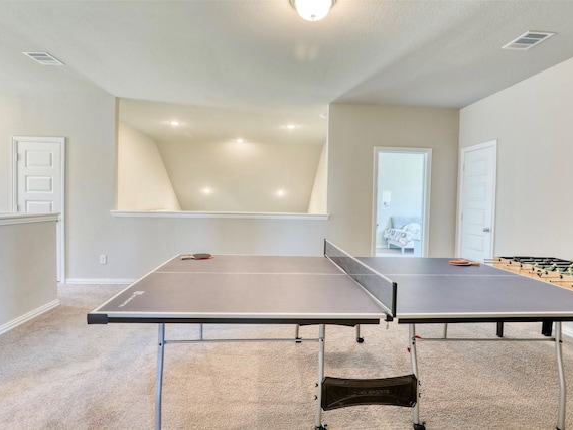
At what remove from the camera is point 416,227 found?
6.40 meters

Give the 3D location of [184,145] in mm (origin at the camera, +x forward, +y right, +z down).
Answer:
(6871, -2376, -1620)

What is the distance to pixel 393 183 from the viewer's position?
21.0 feet

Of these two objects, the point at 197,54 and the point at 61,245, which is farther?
the point at 61,245

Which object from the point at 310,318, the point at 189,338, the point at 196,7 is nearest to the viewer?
the point at 310,318

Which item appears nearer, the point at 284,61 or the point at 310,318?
the point at 310,318

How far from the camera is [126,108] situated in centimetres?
449

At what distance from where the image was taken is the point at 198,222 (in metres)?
4.10

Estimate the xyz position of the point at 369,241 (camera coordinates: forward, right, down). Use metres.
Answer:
(4.21, 1.18, 0.38)

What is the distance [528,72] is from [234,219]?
3.71 m

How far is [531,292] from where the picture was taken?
1482 mm

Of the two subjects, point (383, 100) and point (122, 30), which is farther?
point (383, 100)

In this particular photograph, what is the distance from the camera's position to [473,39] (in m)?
2.44

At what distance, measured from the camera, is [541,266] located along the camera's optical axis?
215cm

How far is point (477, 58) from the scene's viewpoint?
9.07 ft

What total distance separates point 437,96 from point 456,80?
0.52 m

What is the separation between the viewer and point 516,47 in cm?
256

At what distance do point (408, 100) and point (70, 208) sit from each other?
4783 mm

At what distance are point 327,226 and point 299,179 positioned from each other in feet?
12.1

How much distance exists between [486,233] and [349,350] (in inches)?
101

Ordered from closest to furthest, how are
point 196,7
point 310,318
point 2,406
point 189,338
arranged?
1. point 310,318
2. point 2,406
3. point 196,7
4. point 189,338

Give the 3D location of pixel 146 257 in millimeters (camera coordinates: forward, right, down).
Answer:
(4042, -1923, 582)

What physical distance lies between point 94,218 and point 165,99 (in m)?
1.89
